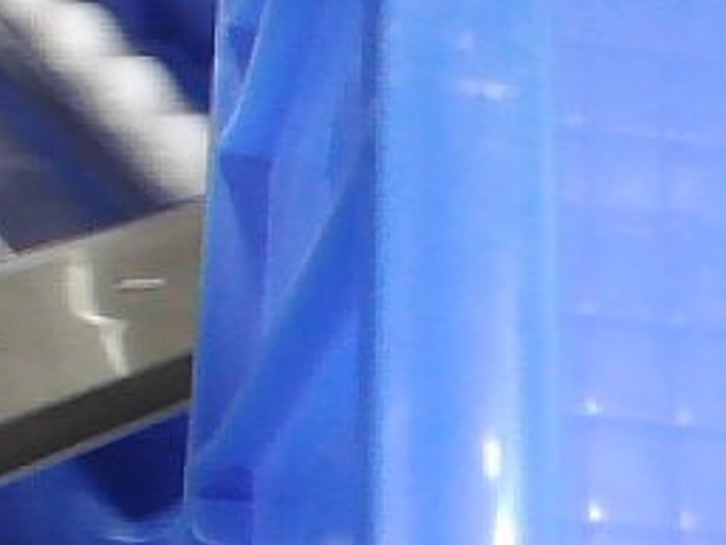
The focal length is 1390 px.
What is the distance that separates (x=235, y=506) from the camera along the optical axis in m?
0.163

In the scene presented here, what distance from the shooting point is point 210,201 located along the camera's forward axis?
0.608 ft

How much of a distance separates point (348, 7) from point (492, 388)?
0.161 ft

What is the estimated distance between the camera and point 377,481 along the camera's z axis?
0.307ft

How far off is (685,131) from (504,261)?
0.735ft

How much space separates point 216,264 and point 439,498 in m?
0.092

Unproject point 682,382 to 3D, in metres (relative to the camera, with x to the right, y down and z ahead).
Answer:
(0.068, 0.024, 0.288)

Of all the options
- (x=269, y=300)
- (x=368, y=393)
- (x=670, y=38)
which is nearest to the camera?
(x=368, y=393)

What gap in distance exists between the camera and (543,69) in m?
0.110

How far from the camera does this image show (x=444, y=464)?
93 millimetres

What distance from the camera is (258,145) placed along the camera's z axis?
7.00 inches

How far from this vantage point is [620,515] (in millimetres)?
273

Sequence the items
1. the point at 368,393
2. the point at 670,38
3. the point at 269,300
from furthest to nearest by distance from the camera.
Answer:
the point at 670,38, the point at 269,300, the point at 368,393

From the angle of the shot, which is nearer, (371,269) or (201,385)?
(371,269)

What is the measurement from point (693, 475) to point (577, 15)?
11.7 centimetres

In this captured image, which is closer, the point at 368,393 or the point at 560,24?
the point at 368,393

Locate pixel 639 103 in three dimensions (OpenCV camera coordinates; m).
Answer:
(0.063, -0.039, 0.315)

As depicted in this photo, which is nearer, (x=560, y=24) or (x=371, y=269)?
(x=371, y=269)

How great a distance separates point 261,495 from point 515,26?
69mm

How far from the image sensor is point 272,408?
0.148m

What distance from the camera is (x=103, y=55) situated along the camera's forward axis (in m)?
0.526

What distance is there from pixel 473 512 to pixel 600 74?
0.241 m

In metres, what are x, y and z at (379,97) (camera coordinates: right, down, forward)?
(0.001, -0.014, 0.108)
